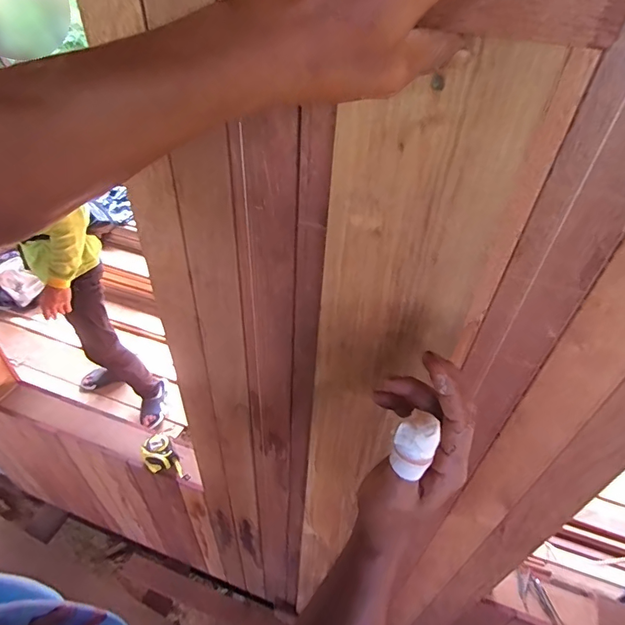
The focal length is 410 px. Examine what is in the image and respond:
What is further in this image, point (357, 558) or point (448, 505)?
point (448, 505)

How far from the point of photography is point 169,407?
6.115 ft

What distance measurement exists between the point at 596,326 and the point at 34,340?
2359 millimetres

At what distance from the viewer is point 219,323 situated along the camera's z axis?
531 mm

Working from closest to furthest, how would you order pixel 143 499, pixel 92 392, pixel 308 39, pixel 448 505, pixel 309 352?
pixel 308 39
pixel 309 352
pixel 448 505
pixel 143 499
pixel 92 392

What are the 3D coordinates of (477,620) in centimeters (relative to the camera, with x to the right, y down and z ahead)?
(32.9, 61.5, 82.7)

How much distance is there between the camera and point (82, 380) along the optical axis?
188.6 cm

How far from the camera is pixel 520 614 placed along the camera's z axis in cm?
75.2

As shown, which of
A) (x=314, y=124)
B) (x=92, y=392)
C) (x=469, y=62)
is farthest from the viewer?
(x=92, y=392)

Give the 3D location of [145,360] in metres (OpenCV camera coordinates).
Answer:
(-0.902, 0.259, 2.240)

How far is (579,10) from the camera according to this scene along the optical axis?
0.206 meters

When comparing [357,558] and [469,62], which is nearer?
[469,62]

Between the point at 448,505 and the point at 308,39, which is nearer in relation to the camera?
the point at 308,39

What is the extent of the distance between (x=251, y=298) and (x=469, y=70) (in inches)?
12.18

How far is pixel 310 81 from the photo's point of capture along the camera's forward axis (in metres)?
0.204

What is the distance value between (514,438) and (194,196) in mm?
438

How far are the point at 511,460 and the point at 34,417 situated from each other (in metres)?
1.073

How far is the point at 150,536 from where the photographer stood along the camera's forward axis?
1.285 meters

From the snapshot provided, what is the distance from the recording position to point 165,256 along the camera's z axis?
482 mm

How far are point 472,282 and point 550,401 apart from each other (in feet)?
0.565

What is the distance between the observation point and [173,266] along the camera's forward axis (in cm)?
49.1

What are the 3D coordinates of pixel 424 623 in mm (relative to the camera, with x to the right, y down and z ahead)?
(252, 696, 928)

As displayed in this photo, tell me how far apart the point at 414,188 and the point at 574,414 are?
11.46 inches
